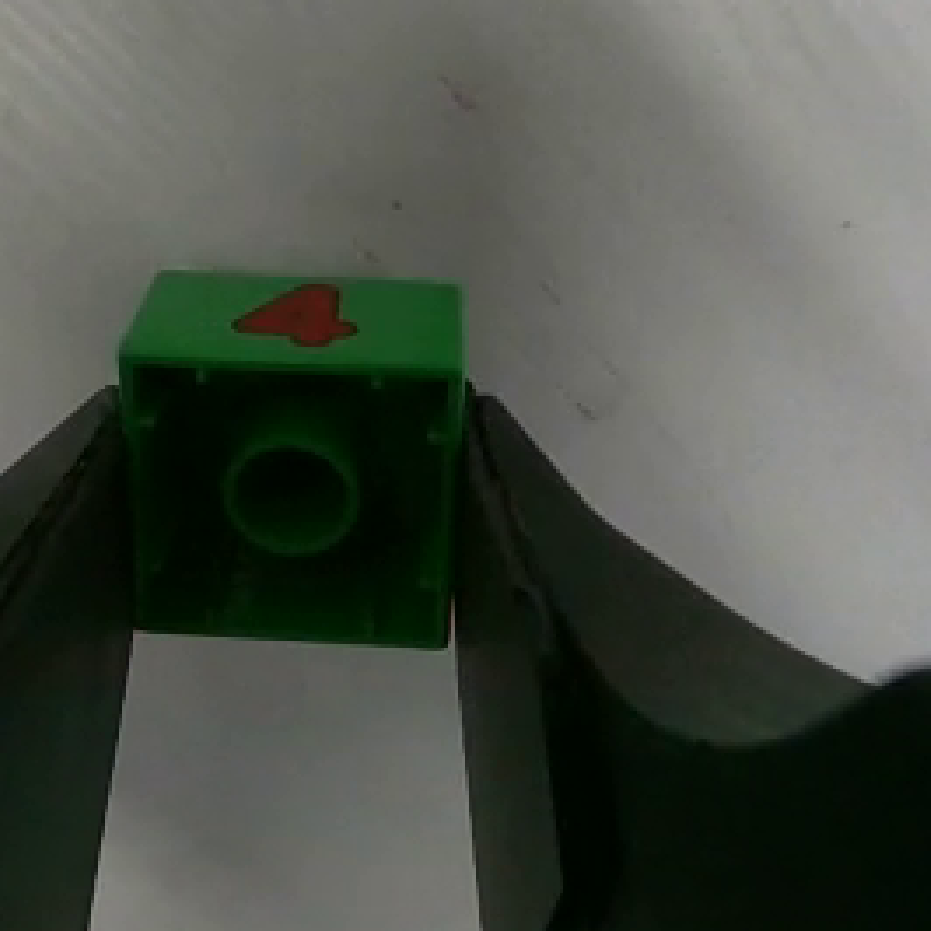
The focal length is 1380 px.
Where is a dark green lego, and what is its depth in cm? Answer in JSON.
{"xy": [292, 404], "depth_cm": 13.7}
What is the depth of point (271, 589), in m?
0.14
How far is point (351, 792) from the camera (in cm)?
18.8
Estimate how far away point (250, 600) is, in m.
0.14
